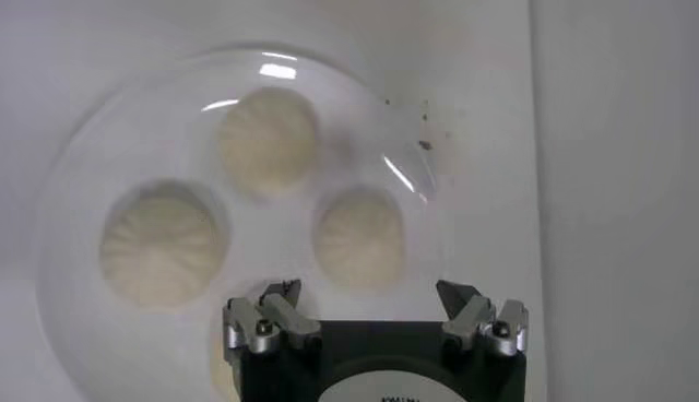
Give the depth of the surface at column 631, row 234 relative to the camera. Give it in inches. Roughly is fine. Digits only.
14
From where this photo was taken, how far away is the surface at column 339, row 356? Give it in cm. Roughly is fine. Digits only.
14
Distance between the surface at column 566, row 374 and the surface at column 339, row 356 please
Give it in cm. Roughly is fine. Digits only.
38
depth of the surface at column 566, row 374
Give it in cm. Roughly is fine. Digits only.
40
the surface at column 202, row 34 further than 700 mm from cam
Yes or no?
no
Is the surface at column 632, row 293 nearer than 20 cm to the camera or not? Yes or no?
no
